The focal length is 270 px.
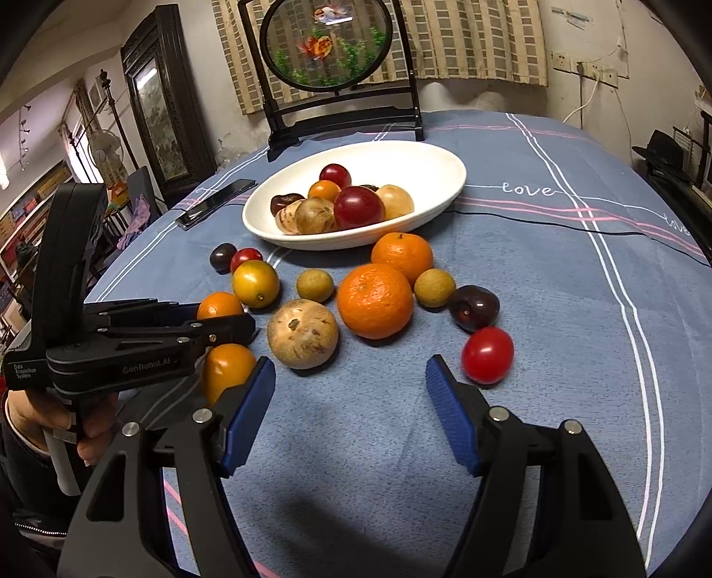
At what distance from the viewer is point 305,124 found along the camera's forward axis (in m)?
0.562

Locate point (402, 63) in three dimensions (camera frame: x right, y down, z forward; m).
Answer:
(0.194, -0.871, 0.773)

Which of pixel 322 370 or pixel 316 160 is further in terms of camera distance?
pixel 316 160

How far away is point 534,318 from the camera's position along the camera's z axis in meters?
0.149

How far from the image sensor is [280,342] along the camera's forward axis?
15.0cm

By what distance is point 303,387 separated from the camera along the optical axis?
0.154m

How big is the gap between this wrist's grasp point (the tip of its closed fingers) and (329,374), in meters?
0.034

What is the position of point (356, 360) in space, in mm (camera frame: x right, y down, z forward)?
(2, 42, 160)

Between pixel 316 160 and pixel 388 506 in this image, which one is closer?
pixel 388 506

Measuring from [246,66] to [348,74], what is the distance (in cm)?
100.3

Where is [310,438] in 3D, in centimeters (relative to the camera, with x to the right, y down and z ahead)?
(-2.2, 7.8, 12.9)

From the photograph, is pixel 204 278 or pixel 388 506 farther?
pixel 204 278

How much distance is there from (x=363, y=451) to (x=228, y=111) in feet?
5.747

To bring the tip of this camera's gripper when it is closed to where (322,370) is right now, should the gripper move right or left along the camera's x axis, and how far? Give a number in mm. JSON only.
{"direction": "left", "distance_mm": 19}

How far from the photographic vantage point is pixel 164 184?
59.76 inches

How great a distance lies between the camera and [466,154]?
35.6 cm

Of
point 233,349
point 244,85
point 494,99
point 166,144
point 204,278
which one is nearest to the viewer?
point 233,349

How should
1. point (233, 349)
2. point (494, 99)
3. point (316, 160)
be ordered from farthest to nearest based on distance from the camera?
point (494, 99) > point (316, 160) > point (233, 349)

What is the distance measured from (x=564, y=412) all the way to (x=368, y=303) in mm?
128

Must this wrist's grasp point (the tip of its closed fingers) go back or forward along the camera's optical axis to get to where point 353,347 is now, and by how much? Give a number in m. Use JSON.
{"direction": "forward", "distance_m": 0.039}

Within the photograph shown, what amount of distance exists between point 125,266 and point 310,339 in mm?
421

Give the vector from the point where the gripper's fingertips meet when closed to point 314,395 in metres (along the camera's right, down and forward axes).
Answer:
(-0.023, 0.024, 0.019)

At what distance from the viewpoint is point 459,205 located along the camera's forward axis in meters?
0.258

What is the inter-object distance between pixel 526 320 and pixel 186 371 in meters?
0.198

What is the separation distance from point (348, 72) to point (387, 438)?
63.6cm

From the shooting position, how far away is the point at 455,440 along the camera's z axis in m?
0.069

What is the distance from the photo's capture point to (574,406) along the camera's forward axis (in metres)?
0.101
